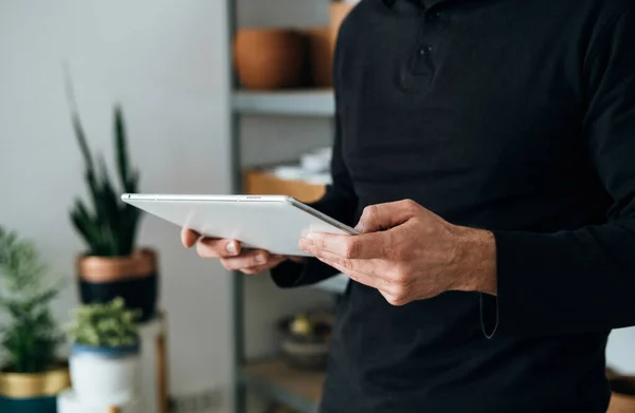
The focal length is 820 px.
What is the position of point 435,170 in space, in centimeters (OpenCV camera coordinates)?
(14, -4, 101)

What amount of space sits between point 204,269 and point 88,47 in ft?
2.23

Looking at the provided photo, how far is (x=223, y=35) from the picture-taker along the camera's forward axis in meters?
2.26

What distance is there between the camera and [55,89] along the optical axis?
200 cm

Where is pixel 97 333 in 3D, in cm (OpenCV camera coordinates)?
(-46, 26, 171)

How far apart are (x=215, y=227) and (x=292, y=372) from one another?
1.33m

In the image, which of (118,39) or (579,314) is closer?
(579,314)

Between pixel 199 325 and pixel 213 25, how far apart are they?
0.84 meters

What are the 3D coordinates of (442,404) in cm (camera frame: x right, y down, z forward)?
(15, 24, 99)

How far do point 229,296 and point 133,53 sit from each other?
712mm

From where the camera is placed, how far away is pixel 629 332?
5.02 feet

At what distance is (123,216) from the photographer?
6.26 ft

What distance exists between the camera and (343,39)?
121 cm

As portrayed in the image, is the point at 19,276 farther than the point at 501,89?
Yes

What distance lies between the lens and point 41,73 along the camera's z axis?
6.48 feet

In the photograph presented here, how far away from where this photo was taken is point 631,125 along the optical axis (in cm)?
85

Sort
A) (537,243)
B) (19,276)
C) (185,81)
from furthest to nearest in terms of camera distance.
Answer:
(185,81) → (19,276) → (537,243)

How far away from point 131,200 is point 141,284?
99 cm

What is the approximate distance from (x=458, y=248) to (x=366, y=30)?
1.56 ft

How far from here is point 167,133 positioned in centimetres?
220

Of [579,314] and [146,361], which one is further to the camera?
[146,361]

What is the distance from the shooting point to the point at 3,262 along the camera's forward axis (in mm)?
1812

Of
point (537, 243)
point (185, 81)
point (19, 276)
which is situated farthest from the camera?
point (185, 81)
